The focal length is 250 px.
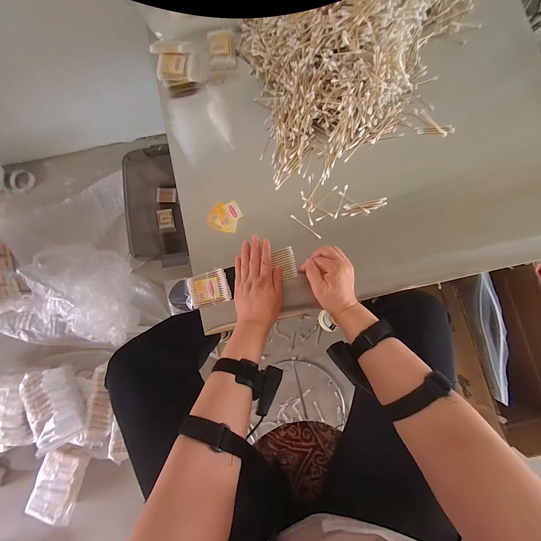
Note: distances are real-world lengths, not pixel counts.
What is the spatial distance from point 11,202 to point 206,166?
100.4 centimetres

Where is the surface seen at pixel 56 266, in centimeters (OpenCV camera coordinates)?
(-71.3, -1.3, 82.9)

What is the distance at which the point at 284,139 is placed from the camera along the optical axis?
1.598ft

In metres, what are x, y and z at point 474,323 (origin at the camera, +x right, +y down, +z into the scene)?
(0.444, 0.116, 0.542)

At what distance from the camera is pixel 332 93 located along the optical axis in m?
0.455

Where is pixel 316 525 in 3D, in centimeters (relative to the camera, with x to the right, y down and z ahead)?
(6.1, 33.4, 32.6)

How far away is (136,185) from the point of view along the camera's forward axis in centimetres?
83.3

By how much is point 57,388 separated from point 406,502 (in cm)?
94.9

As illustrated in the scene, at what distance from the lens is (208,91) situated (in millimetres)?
503

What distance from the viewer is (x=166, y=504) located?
23.5 cm

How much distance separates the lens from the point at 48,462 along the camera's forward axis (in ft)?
2.586

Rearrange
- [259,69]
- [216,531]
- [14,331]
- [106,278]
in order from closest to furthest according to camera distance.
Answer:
1. [216,531]
2. [259,69]
3. [106,278]
4. [14,331]

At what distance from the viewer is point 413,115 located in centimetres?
49.6

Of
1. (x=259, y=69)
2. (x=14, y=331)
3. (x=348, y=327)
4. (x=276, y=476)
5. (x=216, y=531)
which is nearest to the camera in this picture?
(x=216, y=531)

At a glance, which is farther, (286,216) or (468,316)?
(468,316)

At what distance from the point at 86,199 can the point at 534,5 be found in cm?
167.2

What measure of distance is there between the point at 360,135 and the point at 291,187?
0.169 metres

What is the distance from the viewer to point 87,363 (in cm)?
89.0

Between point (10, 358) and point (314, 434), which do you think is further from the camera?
point (10, 358)

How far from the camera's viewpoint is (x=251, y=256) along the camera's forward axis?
45.5 cm

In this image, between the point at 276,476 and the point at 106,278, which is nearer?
the point at 276,476

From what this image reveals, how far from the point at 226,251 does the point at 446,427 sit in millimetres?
407

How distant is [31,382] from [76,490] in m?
0.422
